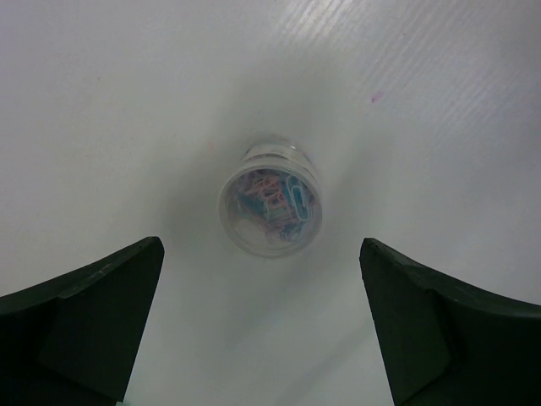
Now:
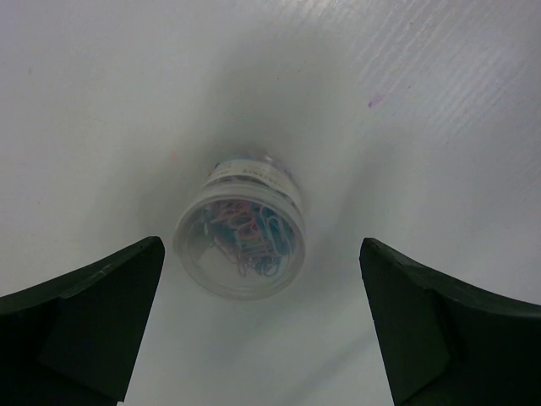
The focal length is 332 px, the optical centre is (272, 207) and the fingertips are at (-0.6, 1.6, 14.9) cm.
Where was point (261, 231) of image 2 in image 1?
[287, 200]
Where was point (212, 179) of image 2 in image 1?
[246, 158]
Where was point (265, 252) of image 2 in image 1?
[290, 219]
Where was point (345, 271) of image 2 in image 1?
[346, 249]
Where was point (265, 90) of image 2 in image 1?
[285, 90]
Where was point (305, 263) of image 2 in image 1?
[319, 233]
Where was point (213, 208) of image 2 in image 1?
[248, 180]
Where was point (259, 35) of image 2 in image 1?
[282, 47]
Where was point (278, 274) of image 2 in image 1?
[299, 239]
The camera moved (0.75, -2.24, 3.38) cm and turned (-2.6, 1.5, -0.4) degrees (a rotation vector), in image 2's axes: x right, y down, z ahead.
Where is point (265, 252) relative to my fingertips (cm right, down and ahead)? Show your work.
In image 1: (290, 219)
Lens distortion: small
Without the rotation = (290, 219) rotated by (2.6, -1.5, 0.4) degrees = (281, 204)
Parallax in y = 204 - 252 = -48 px
Pixels from centre = 204 - 207 = -3 px
Depth = (focal length * move down - pixels from centre * move ahead) / parallax = (332 * (-2.24) - (-3) * 3.38) / (-48) = (-743.68 - (-10.14)) / (-48) = -733.54 / (-48) = 15.3 cm
Right of the camera = (x - centre x) * depth / focal length = (265 - 272) * 15.3 / 332 = -0.3 cm
Down from the camera = (y - centre y) * depth / focal length = (252 - 207) * 15.3 / 332 = 2.1 cm
From the fingertips = (right, down, depth) - fingertips = (-0.3, 2.1, 15.3) - (-0.6, 1.6, 14.9) = (0.3, 0.5, 0.4) cm
Between the fingers? yes
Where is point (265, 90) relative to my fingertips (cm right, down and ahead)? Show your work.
In image 1: (285, 90)
Lens distortion: small
Without the rotation = (285, 90) rotated by (2.6, -1.5, 0.4) degrees = (277, 73)
Parallax in y = 73 - 90 = -17 px
Pixels from centre = 73 - 207 = -134 px
Depth = (focal length * move down - pixels from centre * move ahead) / parallax = (332 * (-2.24) - (-134) * 3.38) / (-17) = (-743.68 - (-452.92)) / (-17) = -290.76 / (-17) = 17.1 cm
Right of the camera = (x - centre x) * depth / focal length = (265 - 272) * 17.1 / 332 = -0.4 cm
Down from the camera = (y - centre y) * depth / focal length = (90 - 207) * 17.1 / 332 = -6.0 cm
From the fingertips = (right, down, depth) - fingertips = (-0.4, -6.0, 17.1) - (-0.6, 1.6, 14.9) = (0.2, -7.6, 2.2) cm
Between the fingers? no
